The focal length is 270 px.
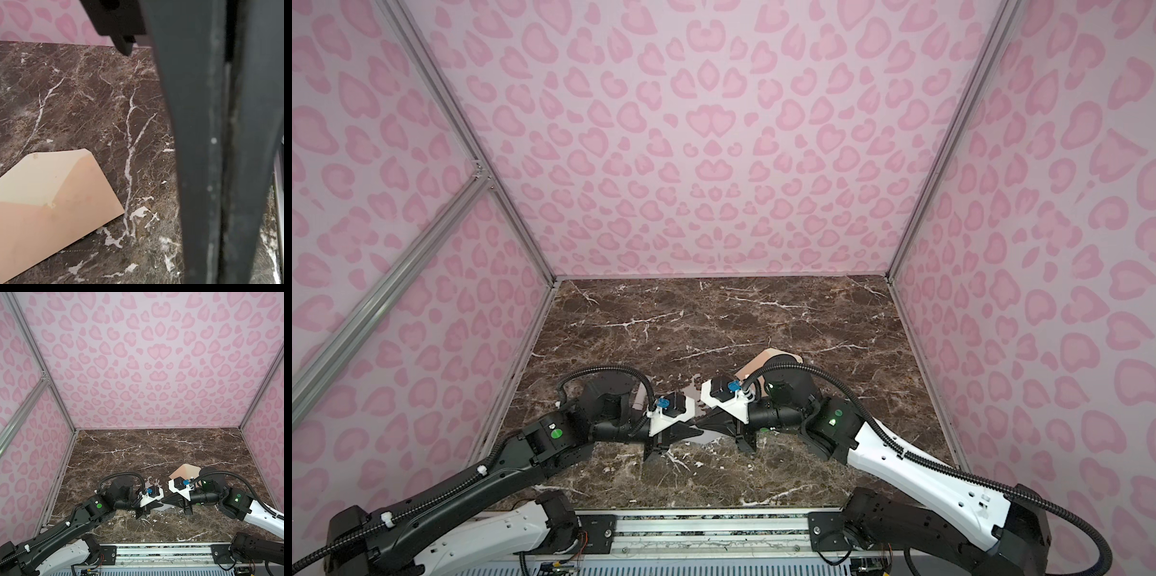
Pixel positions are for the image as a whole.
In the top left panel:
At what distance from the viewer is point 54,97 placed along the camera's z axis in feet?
1.878

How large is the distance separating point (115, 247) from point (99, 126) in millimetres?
219

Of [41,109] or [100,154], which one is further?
[41,109]

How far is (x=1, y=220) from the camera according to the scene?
1.249 ft

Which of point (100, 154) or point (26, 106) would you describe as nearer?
point (100, 154)

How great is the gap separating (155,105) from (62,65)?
0.807 ft

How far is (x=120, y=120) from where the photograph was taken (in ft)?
1.642

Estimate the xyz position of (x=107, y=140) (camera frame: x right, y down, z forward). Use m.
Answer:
(-0.051, 0.001, 0.470)

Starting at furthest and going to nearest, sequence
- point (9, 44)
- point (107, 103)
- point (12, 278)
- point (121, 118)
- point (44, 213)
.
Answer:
point (9, 44) → point (107, 103) → point (121, 118) → point (44, 213) → point (12, 278)

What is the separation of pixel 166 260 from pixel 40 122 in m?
0.331

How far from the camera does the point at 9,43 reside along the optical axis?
74.2 cm

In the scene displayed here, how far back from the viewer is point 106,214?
0.366 metres

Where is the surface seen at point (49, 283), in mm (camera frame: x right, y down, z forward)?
(-103, 154, 323)

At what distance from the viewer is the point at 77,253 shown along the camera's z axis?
1.124 ft

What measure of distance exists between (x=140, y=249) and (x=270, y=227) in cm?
16.8

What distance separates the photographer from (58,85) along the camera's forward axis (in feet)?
1.964

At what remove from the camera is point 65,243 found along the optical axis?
1.154 feet
